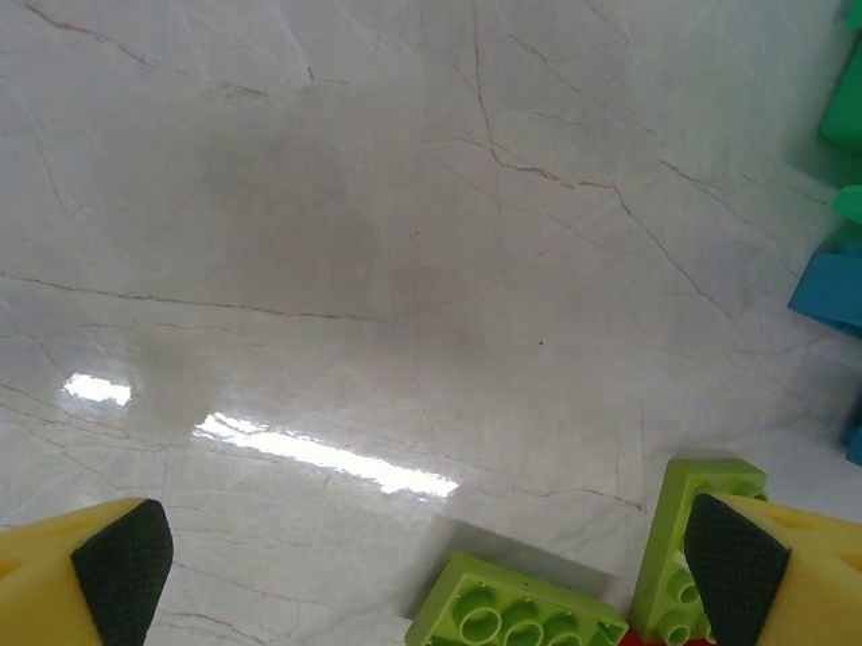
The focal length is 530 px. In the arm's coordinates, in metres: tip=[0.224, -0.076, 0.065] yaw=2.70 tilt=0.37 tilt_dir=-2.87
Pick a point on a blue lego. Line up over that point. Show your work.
Blue lego: at (827, 295)
Spot straight below the gripper: (372, 417)
Gap right in the image ≈ 0.135 m
Gap up in the image ≈ 0.027 m
Image right, in the arm's axes = (cos(yaw), sin(yaw)) = (cos(2.70), sin(2.70)) = (-0.904, 0.427)
Image up, in the arm's axes = (-sin(yaw), cos(yaw)) = (-0.427, -0.904)
Move = gap right · image right + gap up · image up = 0.135 · (-0.904, 0.427) + 0.027 · (-0.427, -0.904) = (-0.134, 0.033) m
Target = tip + move = (0.224, -0.076) + (-0.134, 0.033) = (0.090, -0.043) m
Length of the move = √((-0.134)² + 0.033²) = 0.138 m
Lined up to begin with (within 0.02 m)? 0.138 ≥ 0.02, so no
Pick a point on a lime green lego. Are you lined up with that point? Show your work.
Lime green lego: at (480, 602)
Spot straight below the gripper: (372, 417)
Gap right in the image ≈ 0.028 m
Gap up in the image ≈ -0.057 m
Image right, in the arm's axes = (cos(yaw), sin(yaw)) = (cos(2.70), sin(2.70)) = (-0.904, 0.427)
Image up, in the arm's axes = (-sin(yaw), cos(yaw)) = (-0.427, -0.904)
Move = gap right · image right + gap up · image up = 0.028 · (-0.904, 0.427) + (-0.057) · (-0.427, -0.904) = (-0.001, 0.063) m
Target = tip + move = (0.224, -0.076) + (-0.001, 0.063) = (0.223, -0.013) m
Length of the move = √((-0.001)² + 0.063²) = 0.063 m
Lined up (within 0.02 m)? 0.063 ≥ 0.02, so no
